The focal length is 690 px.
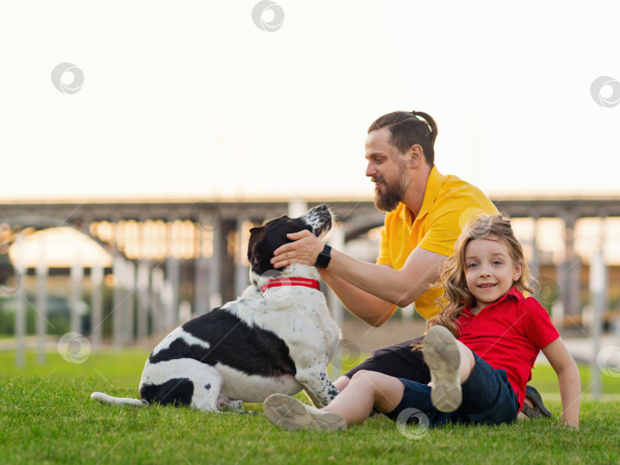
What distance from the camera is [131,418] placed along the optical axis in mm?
3456

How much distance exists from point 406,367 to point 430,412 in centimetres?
79

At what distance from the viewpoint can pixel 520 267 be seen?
3887 millimetres

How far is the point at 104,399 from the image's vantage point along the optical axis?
406 centimetres

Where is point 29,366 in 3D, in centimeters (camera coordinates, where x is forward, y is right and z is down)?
(1713, -689, 329)

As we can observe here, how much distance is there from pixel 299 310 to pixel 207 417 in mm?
850

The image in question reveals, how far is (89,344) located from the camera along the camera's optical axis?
75.6ft

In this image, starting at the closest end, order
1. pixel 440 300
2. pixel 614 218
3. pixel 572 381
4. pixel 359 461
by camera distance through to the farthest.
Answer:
pixel 359 461 < pixel 572 381 < pixel 440 300 < pixel 614 218

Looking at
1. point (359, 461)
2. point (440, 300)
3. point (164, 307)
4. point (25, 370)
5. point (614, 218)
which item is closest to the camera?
point (359, 461)

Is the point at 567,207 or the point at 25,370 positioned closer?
the point at 25,370

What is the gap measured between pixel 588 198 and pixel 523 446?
40320 mm

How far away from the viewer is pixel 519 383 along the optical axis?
369cm

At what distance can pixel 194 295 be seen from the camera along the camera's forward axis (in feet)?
145

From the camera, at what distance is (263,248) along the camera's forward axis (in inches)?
164

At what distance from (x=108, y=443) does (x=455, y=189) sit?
2.79m

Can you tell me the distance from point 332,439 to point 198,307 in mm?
32119

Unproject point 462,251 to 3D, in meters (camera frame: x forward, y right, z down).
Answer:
(3.87, 0.86, 0.10)

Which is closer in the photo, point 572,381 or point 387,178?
point 572,381

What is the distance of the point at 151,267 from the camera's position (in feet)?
97.4

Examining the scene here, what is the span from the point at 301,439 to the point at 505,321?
4.52 ft

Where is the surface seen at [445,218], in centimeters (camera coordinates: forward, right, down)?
(438, 86, -9)

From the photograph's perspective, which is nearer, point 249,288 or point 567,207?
point 249,288

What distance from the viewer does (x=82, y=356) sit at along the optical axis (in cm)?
1900
